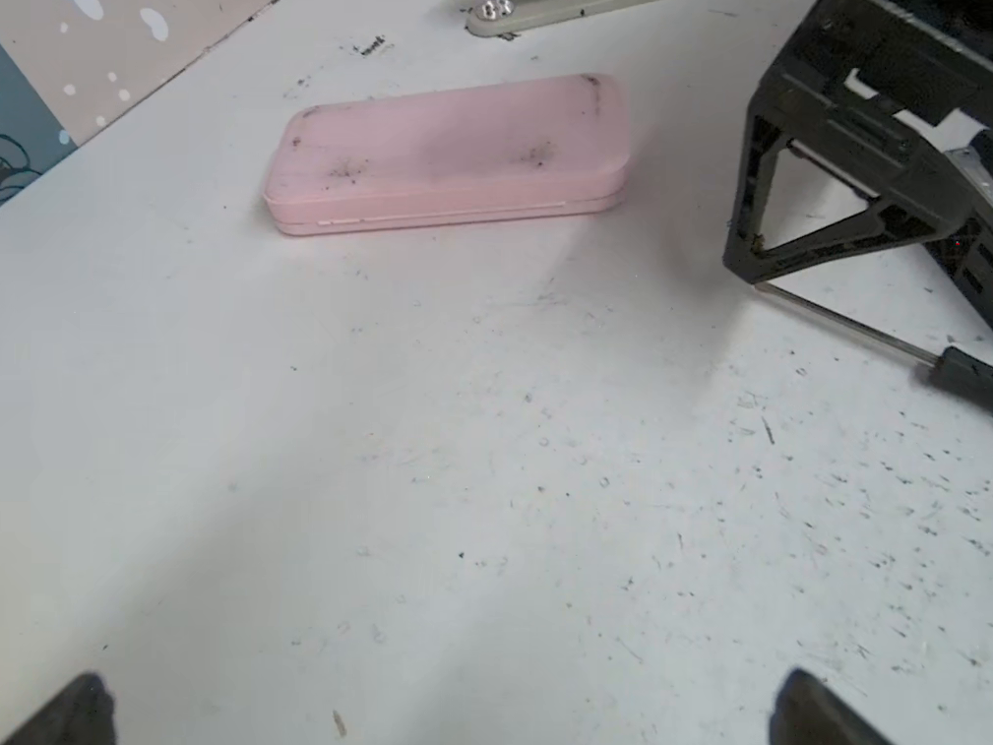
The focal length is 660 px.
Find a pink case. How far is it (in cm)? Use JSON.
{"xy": [495, 153], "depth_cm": 35.1}
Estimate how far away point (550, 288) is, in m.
0.33
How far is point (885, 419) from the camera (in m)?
0.26
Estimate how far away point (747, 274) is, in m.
0.26
